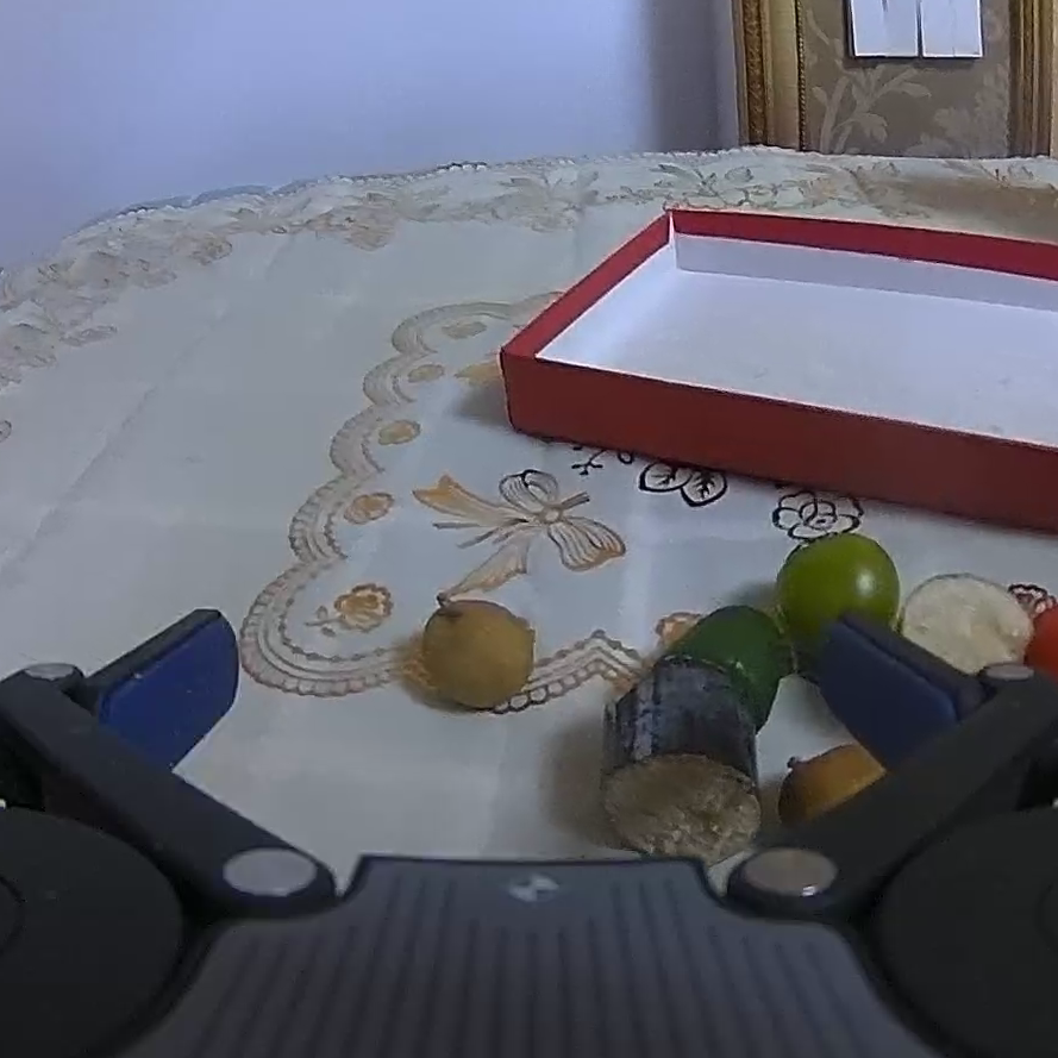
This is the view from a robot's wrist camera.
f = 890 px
**Question:** After img = np.fliplr(img), which side of the green tomato at (838, 584) is the brown longan on, left or right?
**Answer:** Right

**Question:** Suppose the brown longan is rotated so it points at the green tomato at (838, 584). Does it then point left or right in the camera's view?
**Answer:** Right

